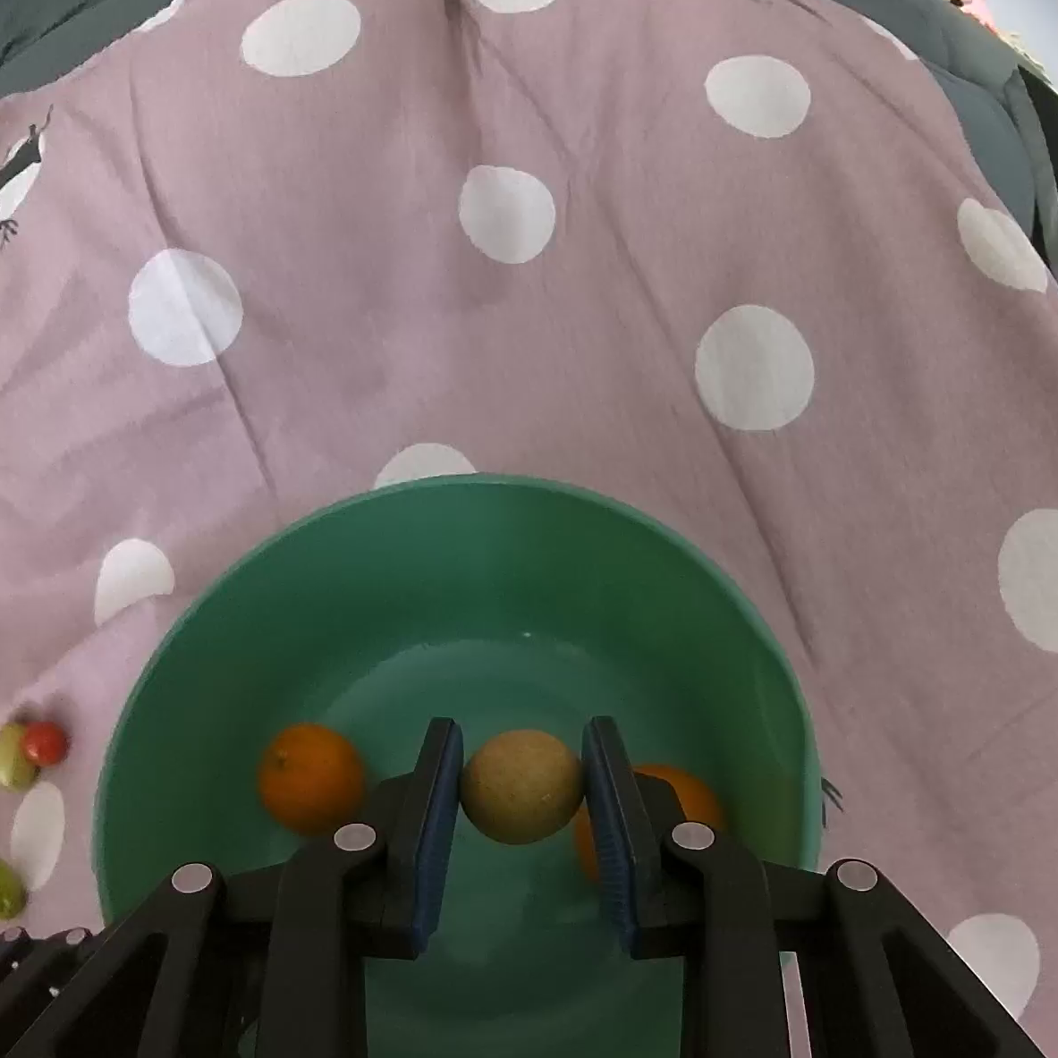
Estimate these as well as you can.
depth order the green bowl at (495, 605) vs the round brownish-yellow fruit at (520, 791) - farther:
the green bowl
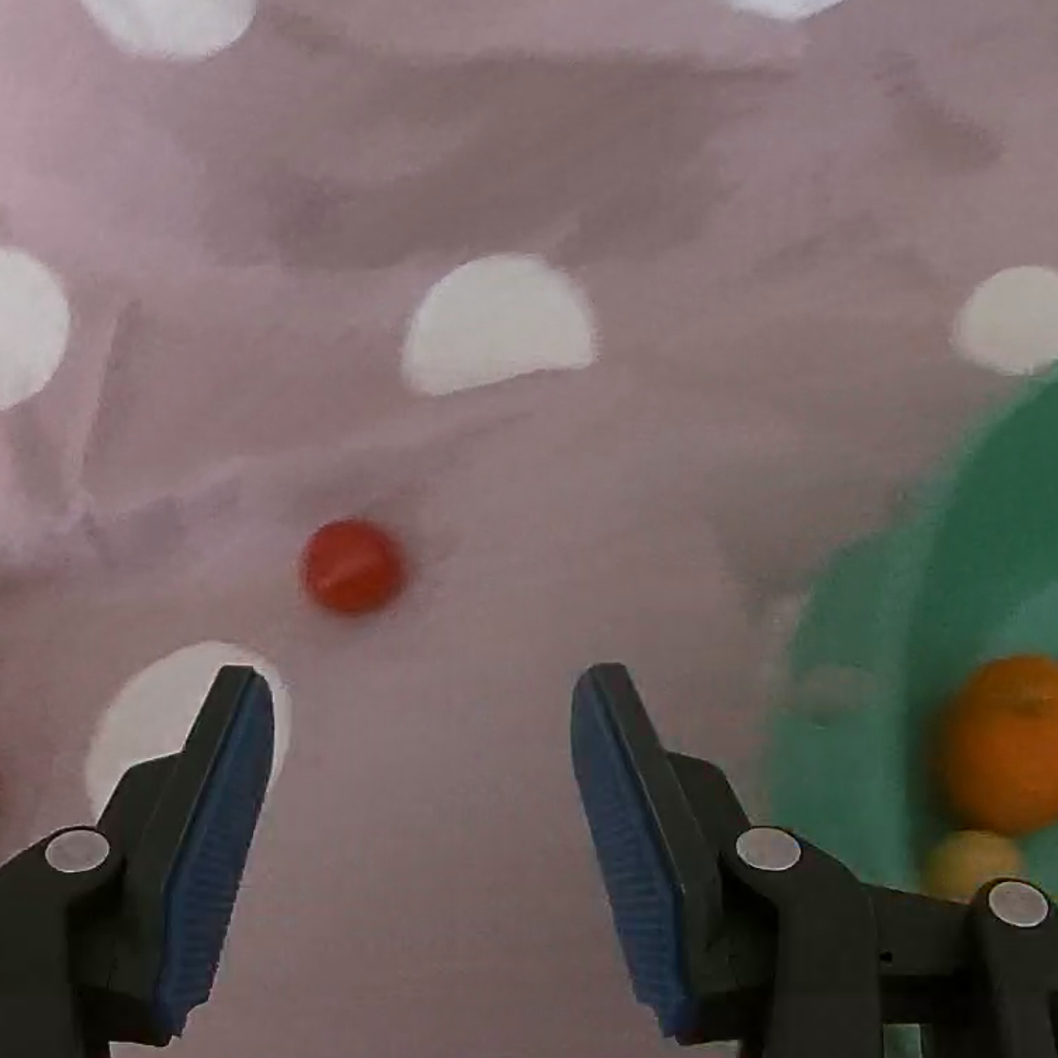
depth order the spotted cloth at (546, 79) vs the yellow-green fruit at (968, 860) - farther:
the spotted cloth
